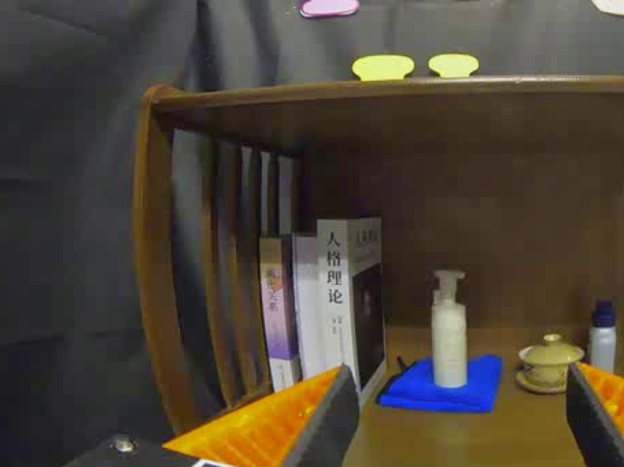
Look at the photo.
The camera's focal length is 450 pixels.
Prompt: At what distance from the camera does the blue cloth near (427,396) appear?
Response: 50.5 centimetres.

Prompt: Which of these is closer to the viewer: the lidded cup near (550,360) or the smooth wooden countertop near (461,459)?
Response: The smooth wooden countertop.

Prompt: Find the distance between the pump bottle near (449,329) and the camera.
Response: 52.1 centimetres.

Prompt: Identify the one closer to the camera: the spot at pixel (451,459) or the spot at pixel (493,259).
Response: The spot at pixel (451,459).

Prompt: Now find how far the smooth wooden countertop near (461,459) is from the lidded cup near (550,360).
Response: 19.0 centimetres.

